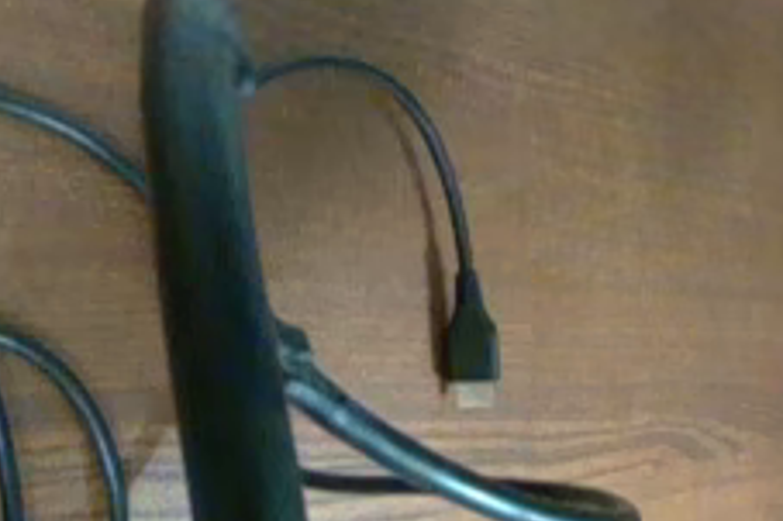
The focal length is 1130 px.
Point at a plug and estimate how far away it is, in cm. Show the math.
Position in the image: (474, 343)
Edges: (470, 270), (470, 408)
Apparent span = 408 - 270 = 138 px
Real span ≈ 5.6 cm
Depth = focal length · real span / apparent span = 1130 · 5.6 / 138 = 45.9 cm
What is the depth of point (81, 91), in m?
0.326
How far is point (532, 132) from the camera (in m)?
0.496
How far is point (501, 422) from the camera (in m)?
0.470
